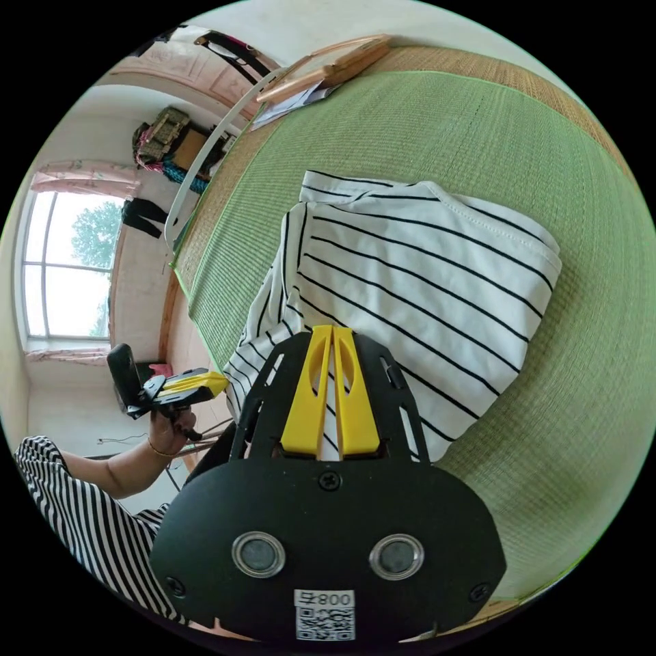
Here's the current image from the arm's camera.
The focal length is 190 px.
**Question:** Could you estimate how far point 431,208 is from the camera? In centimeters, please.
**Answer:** 13.4 centimeters

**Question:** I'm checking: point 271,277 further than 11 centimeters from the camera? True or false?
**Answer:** true

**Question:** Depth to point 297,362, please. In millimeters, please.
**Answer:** 92 millimeters

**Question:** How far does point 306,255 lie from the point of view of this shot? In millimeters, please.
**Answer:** 206 millimeters

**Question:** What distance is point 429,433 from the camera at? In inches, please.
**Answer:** 5.3 inches

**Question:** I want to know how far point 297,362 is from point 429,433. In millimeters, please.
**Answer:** 124 millimeters

